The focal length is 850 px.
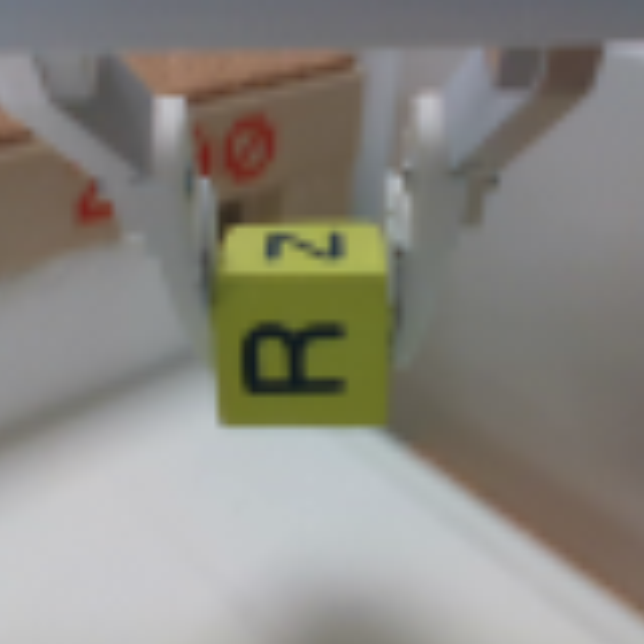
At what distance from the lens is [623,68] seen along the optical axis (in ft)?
0.781

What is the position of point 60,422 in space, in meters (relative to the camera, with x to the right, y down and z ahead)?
(-0.090, 0.035, 0.294)

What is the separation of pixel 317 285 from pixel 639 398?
0.136 meters

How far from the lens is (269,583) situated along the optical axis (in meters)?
0.244

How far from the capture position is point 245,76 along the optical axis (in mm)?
279

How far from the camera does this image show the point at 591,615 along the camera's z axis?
0.241m

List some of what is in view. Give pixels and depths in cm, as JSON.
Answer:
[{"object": "yellow block", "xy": [301, 326], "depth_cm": 19.2}]

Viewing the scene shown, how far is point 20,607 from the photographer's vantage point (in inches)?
9.18

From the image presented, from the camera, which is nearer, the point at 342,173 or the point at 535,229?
the point at 535,229

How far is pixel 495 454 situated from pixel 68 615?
168 mm

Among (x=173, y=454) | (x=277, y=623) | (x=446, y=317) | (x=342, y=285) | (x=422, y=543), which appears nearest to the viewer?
(x=342, y=285)

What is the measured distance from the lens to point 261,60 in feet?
0.937

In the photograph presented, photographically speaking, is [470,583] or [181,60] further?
[181,60]

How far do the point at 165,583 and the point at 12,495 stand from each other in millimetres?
61

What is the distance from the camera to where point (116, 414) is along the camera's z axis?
29.9 centimetres

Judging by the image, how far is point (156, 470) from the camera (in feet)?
0.913

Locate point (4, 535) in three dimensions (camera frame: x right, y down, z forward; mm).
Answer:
(-94, 63, 253)

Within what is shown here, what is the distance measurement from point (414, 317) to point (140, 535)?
11.6cm
